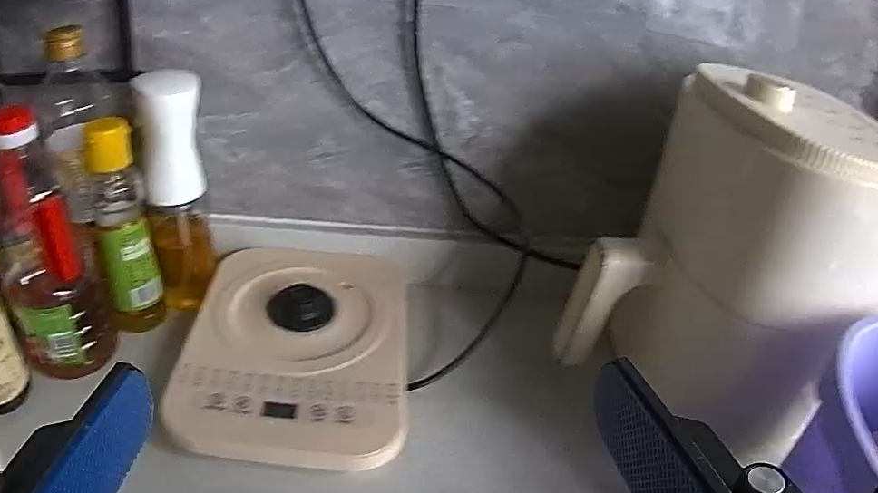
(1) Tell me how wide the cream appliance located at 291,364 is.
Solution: 6.7 inches
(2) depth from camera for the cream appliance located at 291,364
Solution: 15.8 inches
